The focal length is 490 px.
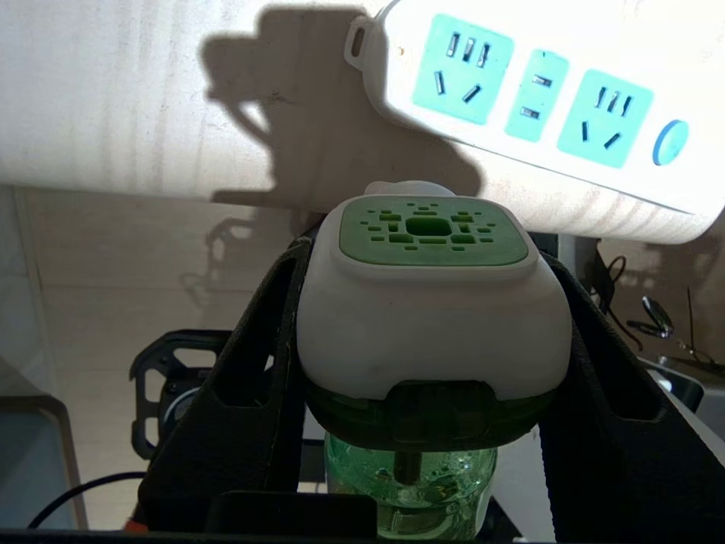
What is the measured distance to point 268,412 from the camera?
0.250ft

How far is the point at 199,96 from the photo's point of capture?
0.22 metres

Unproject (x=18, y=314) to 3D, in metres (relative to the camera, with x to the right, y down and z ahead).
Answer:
(-0.740, 0.092, 1.076)

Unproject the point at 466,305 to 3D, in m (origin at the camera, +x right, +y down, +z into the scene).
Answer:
(0.017, 0.006, 0.081)

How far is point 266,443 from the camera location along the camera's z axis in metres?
0.07

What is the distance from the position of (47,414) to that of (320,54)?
47.71 inches

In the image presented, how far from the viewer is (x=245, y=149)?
0.764 feet

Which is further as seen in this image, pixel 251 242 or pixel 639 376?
pixel 251 242

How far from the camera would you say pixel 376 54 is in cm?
20.0

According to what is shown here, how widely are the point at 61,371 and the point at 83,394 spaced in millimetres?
75

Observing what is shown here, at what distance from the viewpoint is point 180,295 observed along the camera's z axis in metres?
1.07

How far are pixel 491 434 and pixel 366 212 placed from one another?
4.8 centimetres

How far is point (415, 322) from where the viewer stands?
0.264 ft

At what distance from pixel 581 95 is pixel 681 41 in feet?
0.20

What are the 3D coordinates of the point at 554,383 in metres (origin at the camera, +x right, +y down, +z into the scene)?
(0.033, 0.019, 0.084)

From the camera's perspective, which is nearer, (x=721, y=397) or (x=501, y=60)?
(x=501, y=60)

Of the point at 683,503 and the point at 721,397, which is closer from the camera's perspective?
the point at 683,503

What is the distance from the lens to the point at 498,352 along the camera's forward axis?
0.08m

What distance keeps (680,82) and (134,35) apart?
0.24m

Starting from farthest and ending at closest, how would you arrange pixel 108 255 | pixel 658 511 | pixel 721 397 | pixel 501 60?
1. pixel 108 255
2. pixel 721 397
3. pixel 501 60
4. pixel 658 511

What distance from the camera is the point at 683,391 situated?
477 millimetres

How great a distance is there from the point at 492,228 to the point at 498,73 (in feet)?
0.45

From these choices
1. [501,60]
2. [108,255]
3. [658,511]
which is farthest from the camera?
[108,255]
